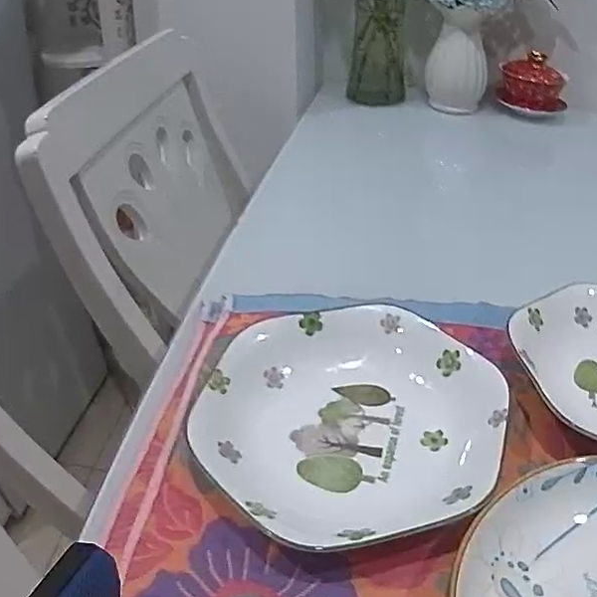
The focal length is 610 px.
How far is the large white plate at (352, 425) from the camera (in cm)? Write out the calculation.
Real span ~ 18.8 cm
Edges: (191, 449), (507, 405)
Apparent span = sqrt((507 - 191)**2 + (449 - 405)**2) = 319 px
Distance from the camera = focal length * real span / apparent span = 610 * 18.8 / 319 = 35.9 cm
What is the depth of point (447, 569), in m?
0.314
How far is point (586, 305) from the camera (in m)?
0.465
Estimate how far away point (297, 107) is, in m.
0.799
